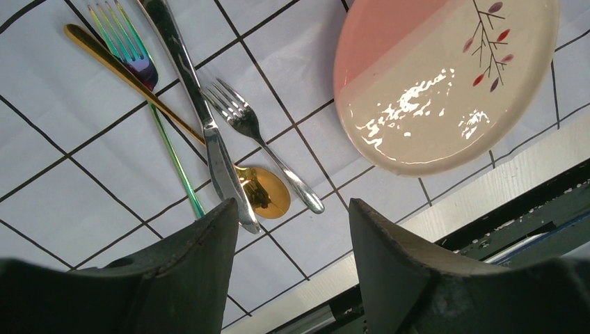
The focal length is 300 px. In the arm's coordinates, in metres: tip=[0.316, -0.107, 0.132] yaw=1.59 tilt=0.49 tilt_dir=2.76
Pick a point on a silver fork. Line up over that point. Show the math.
Silver fork: pixel (238, 115)
Going straight down, the gripper lands at: (265, 131)
Offset right in the image ≈ -0.021 m
Offset up in the image ≈ 0.015 m
Image right, in the arm's axes = (cos(yaw), sin(yaw)) = (cos(1.59), sin(1.59)) = (-0.019, 1.000)
Image up, in the arm's axes = (-sin(yaw), cos(yaw)) = (-1.000, -0.019)
Move = offset right × image right + offset up × image up = -0.021 × (-0.019, 1.000) + 0.015 × (-1.000, -0.019) = (-0.015, -0.021) m
Goal = tip + move = (0.316, -0.107) + (-0.015, -0.021) = (0.301, -0.128) m
Distance to move = √((-0.015)² + (-0.021)²) = 0.026 m
Lined up before the move (within 0.02 m)? 0.026 ≥ 0.02, so no
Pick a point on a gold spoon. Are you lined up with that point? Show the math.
Gold spoon: pixel (267, 191)
Going straight down, the gripper lands at: (265, 131)
Offset right in the image ≈ -0.001 m
Offset up in the image ≈ -0.056 m
Image right, in the arm's axes = (cos(yaw), sin(yaw)) = (cos(1.59), sin(1.59)) = (-0.019, 1.000)
Image up, in the arm's axes = (-sin(yaw), cos(yaw)) = (-1.000, -0.019)
Move = offset right × image right + offset up × image up = -0.001 × (-0.019, 1.000) + (-0.056) × (-1.000, -0.019) = (0.056, 0.000) m
Goal = tip + move = (0.316, -0.107) + (0.056, 0.000) = (0.372, -0.107) m
Distance to move = √(0.056² + 0.000²) = 0.056 m
Lined up (within 0.02 m)? 0.056 ≥ 0.02, so no
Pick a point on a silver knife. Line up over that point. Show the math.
Silver knife: pixel (187, 73)
Going straight down, the gripper lands at: (265, 131)
Offset right in the image ≈ -0.056 m
Offset up in the image ≈ 0.051 m
Image right, in the arm's axes = (cos(yaw), sin(yaw)) = (cos(1.59), sin(1.59)) = (-0.019, 1.000)
Image up, in the arm's axes = (-sin(yaw), cos(yaw)) = (-1.000, -0.019)
Move = offset right × image right + offset up × image up = -0.056 × (-0.019, 1.000) + 0.051 × (-1.000, -0.019) = (-0.050, -0.057) m
Goal = tip + move = (0.316, -0.107) + (-0.050, -0.057) = (0.266, -0.164) m
Distance to move = √((-0.050)² + (-0.057)²) = 0.076 m
Lined up before the move (within 0.02 m)? 0.076 ≥ 0.02, so no
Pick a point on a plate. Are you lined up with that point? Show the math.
Plate: pixel (441, 66)
Going straight down, the gripper lands at: (265, 131)
Offset right in the image ≈ 0.156 m
Offset up in the image ≈ 0.050 m
Image right, in the arm's axes = (cos(yaw), sin(yaw)) = (cos(1.59), sin(1.59)) = (-0.019, 1.000)
Image up, in the arm's axes = (-sin(yaw), cos(yaw)) = (-1.000, -0.019)
Move = offset right × image right + offset up × image up = 0.156 × (-0.019, 1.000) + 0.050 × (-1.000, -0.019) = (-0.053, 0.155) m
Goal = tip + move = (0.316, -0.107) + (-0.053, 0.155) = (0.263, 0.048) m
Distance to move = √((-0.053)² + 0.155²) = 0.164 m
Lined up (within 0.02 m)? 0.164 ≥ 0.02, so no
